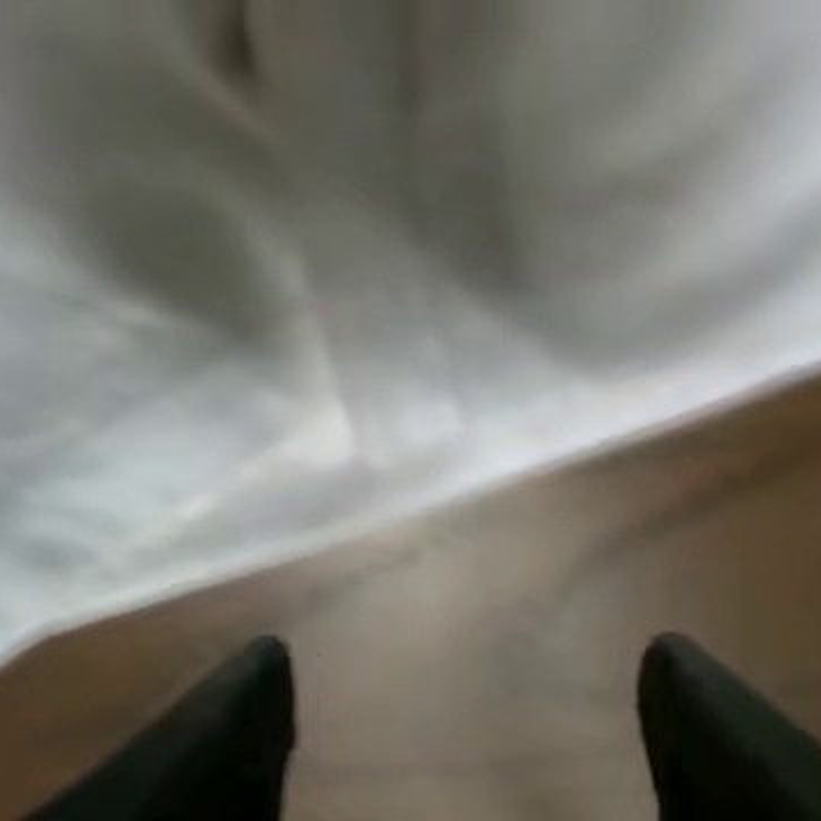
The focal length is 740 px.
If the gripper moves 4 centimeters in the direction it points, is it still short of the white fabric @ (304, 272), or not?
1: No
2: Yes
2: Yes
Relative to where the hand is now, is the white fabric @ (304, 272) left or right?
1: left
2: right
1: left
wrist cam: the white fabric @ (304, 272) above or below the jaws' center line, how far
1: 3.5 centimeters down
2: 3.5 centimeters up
2: 3.5 centimeters up
